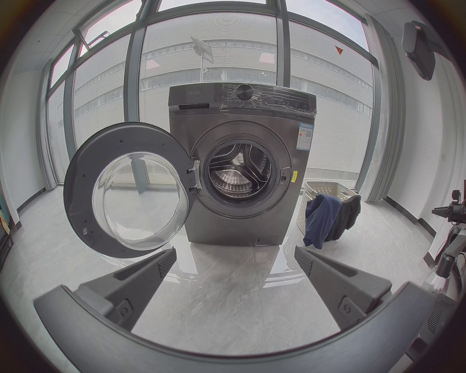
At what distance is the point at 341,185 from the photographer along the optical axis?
0.817 meters

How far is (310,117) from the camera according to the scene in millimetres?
412

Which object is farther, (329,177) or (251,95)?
(329,177)

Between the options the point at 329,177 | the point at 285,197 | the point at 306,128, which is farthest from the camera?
the point at 329,177

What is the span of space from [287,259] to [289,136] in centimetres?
66.5

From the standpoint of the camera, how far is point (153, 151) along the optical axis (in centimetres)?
33.4

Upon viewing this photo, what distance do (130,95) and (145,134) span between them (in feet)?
3.939

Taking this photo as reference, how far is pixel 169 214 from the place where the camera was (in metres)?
0.431

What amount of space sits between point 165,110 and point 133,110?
1.171 ft

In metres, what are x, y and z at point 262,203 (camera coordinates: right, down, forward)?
(0.144, 0.085, 0.593)

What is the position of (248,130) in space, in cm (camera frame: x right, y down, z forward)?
(6.0, -21.1, 45.2)

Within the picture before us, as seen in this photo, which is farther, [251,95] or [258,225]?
[258,225]

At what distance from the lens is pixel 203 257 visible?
25.82 inches

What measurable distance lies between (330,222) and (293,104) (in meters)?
0.642

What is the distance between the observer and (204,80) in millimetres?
931

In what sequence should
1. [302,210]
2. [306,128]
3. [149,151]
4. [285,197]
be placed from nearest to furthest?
1. [149,151]
2. [306,128]
3. [285,197]
4. [302,210]

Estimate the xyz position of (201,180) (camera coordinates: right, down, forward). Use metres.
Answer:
(-0.138, -0.026, 0.549)

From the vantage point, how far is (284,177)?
53.4 cm

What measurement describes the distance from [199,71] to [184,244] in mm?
1437

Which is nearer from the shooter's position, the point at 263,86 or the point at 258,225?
the point at 263,86

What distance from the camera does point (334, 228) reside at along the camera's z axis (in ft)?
2.197

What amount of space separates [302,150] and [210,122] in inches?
15.09

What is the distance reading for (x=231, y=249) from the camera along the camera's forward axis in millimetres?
719
